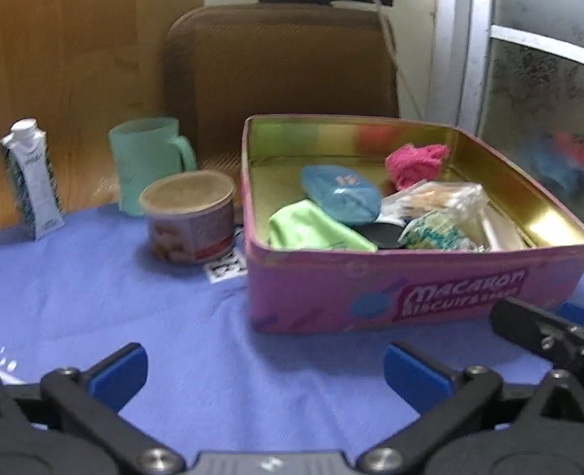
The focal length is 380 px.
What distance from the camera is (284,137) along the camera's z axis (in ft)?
1.594

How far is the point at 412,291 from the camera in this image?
239mm

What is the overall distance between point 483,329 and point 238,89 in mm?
397

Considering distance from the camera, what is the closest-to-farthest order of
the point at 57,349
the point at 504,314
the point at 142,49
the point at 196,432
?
the point at 504,314
the point at 196,432
the point at 57,349
the point at 142,49

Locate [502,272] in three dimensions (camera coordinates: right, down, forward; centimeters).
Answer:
(15.0, 2.3, 23.9)

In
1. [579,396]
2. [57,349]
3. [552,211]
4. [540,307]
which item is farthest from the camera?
[552,211]

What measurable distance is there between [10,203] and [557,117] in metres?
0.794

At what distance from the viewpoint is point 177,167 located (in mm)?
399

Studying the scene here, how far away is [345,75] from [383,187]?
191 millimetres

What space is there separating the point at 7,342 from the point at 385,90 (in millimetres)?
594

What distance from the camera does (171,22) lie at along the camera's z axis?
410 mm

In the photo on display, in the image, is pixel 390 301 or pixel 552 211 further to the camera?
pixel 552 211

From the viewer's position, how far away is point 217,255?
323 millimetres

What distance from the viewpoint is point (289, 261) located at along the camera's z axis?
21.9 centimetres

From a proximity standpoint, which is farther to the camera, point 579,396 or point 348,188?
point 348,188

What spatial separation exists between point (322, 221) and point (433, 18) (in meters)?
0.516

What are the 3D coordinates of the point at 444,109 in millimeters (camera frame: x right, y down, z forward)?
(285, -239, 640)

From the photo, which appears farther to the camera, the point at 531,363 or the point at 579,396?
the point at 531,363

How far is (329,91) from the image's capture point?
1.714 ft

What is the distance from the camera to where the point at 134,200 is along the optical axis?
1.300ft

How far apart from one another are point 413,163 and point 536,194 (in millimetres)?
148

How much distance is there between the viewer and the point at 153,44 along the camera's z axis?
0.415 m

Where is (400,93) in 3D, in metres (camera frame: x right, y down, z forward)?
(0.192, -0.254, 0.616)
